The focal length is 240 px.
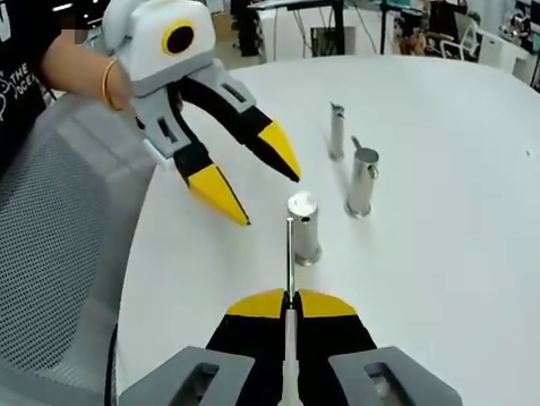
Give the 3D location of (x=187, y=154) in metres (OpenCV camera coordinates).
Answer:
(-0.056, -0.032, 0.155)

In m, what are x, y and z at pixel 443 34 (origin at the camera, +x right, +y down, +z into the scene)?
(1.604, -1.522, 1.363)

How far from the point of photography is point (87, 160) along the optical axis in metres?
0.251

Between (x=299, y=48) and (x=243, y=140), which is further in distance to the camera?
(x=299, y=48)

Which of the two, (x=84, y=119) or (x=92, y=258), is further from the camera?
(x=84, y=119)

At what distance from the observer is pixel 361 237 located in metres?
0.193

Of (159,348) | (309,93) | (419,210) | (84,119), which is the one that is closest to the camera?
(159,348)

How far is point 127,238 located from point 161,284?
0.469 feet

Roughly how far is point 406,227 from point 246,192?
161 mm

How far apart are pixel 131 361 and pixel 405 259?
24.1 centimetres

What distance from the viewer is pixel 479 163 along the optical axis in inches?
8.77

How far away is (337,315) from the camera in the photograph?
83 millimetres

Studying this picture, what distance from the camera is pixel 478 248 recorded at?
15.7cm

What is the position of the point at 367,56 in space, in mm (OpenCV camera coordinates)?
(262, -391, 521)

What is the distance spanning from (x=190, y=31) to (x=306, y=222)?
15.4 centimetres

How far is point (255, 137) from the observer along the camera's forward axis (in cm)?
17.5

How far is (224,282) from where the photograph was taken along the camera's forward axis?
0.184 metres

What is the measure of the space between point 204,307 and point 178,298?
0.025 m

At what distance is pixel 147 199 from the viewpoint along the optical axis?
26.1 centimetres

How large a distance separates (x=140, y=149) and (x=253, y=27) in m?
3.463

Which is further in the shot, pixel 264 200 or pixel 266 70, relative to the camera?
pixel 266 70

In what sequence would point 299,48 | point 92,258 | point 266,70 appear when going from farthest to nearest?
1. point 299,48
2. point 266,70
3. point 92,258

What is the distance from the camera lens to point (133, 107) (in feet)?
0.504
